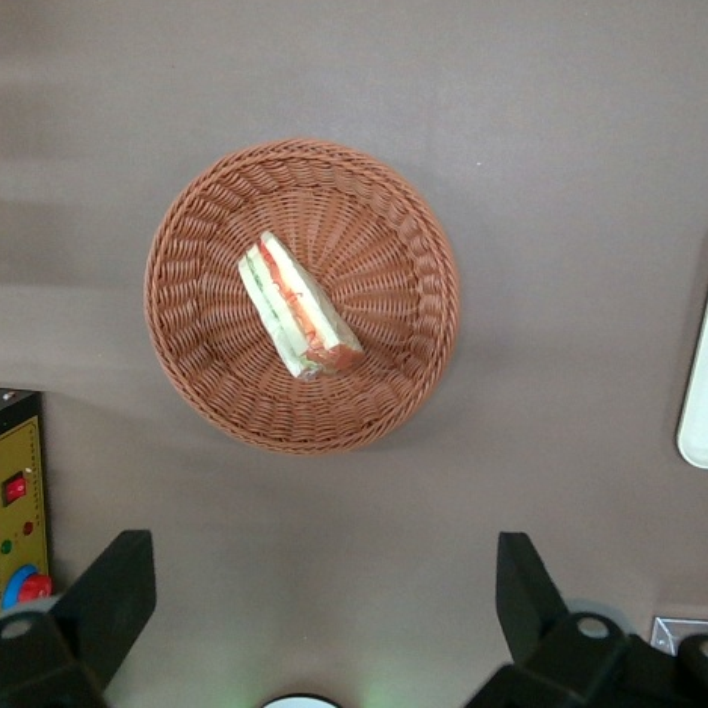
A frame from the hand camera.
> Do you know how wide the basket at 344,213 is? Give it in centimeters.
28.9 centimeters
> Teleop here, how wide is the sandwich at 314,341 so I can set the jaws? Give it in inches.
2.3 inches
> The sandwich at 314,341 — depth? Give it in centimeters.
48.0 centimeters
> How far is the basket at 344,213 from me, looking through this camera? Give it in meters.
0.563 meters
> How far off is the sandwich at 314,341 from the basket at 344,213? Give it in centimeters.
15.1 centimeters
